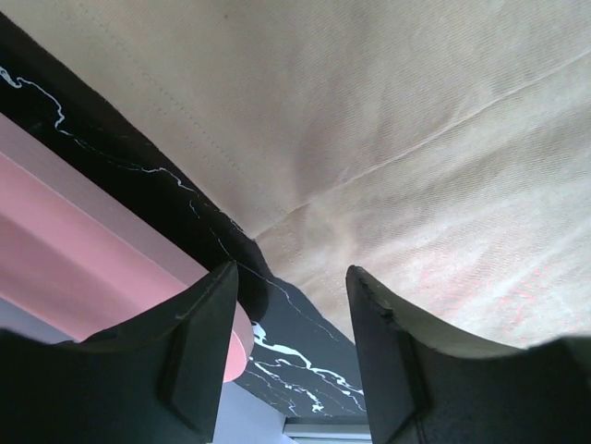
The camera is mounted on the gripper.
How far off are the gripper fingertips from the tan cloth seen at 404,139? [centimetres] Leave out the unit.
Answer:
6.8
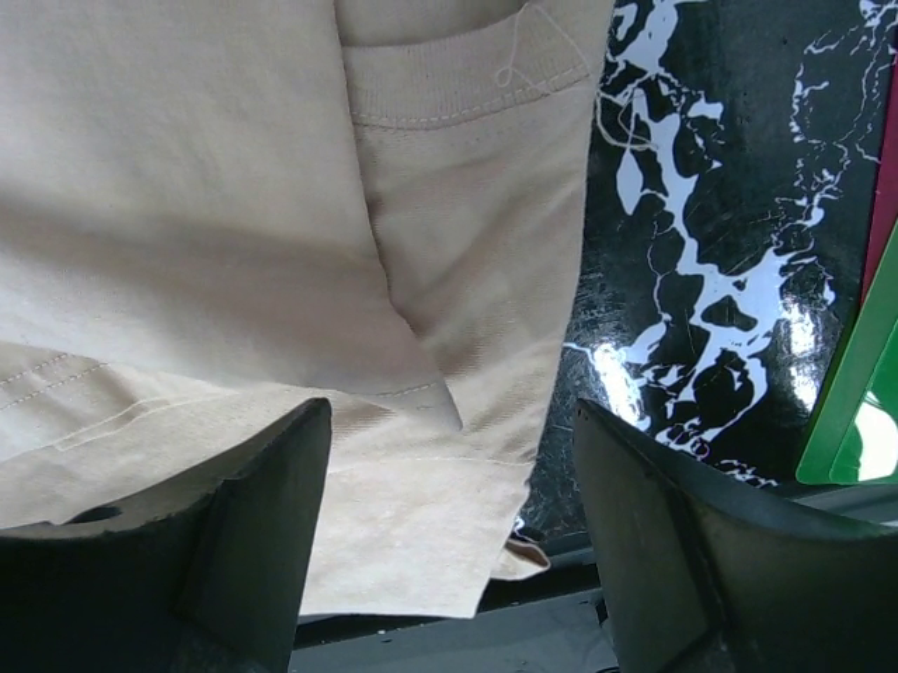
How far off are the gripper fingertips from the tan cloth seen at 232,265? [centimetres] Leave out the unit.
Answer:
6.8
